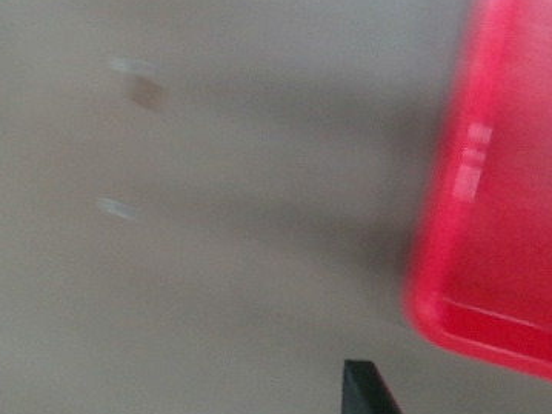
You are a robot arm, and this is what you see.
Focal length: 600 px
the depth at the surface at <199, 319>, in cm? 55.3
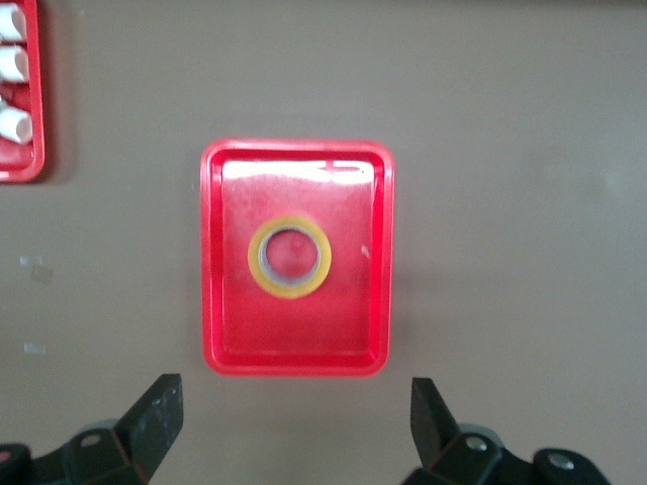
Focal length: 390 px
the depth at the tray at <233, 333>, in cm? 58.2
